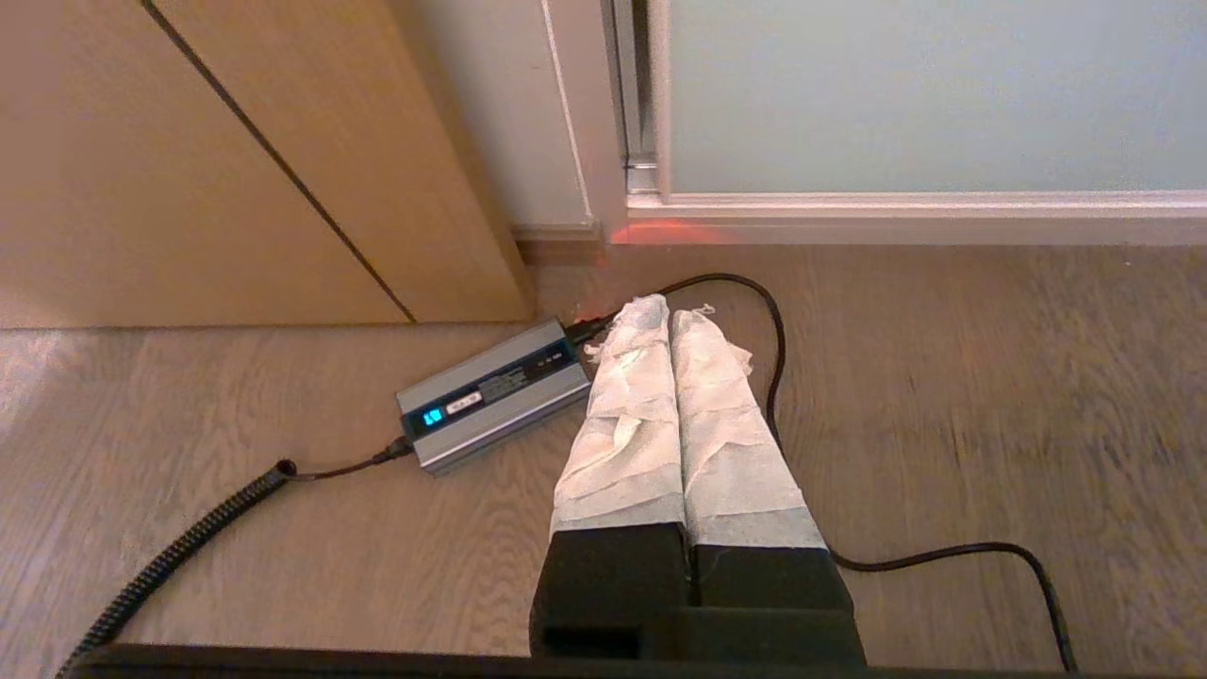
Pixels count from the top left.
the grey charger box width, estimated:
11.0 centimetres
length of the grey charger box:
22.5 centimetres
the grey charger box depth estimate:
75.5 centimetres
